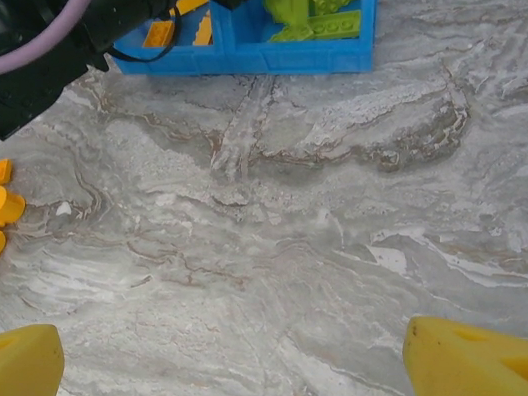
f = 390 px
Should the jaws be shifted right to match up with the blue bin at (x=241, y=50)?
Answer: Yep
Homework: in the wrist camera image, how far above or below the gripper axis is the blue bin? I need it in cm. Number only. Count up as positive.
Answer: 3.0
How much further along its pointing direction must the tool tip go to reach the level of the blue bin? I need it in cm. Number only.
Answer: 37.6
